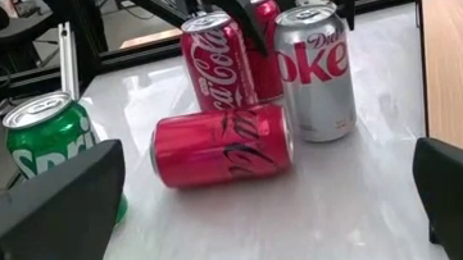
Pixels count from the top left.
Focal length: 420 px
Q1. Suppose a tracker confused the two and placed the silver can @ (311, 35) at the red Coca-Cola can @ (219, 146)'s location. In the image, is its error toward the right or left?
[a] left
[b] right
A1. a

Q2. Measuring in pixels up from the bottom edge of the photo, is the silver can @ (311, 35) at a greater height than the Sprite can @ (48, 126)?
[a] yes
[b] no
A2. a

Q3. In the camera's view, which way would the Sprite can @ (48, 126) need to slide to line up with the silver can @ (311, 35): right or left?
[a] right
[b] left
A3. a

Q4. Suppose someone nudged the Sprite can @ (48, 126) farther from the gripper. In the camera's view, would it shift right or left?
[a] left
[b] right
A4. a

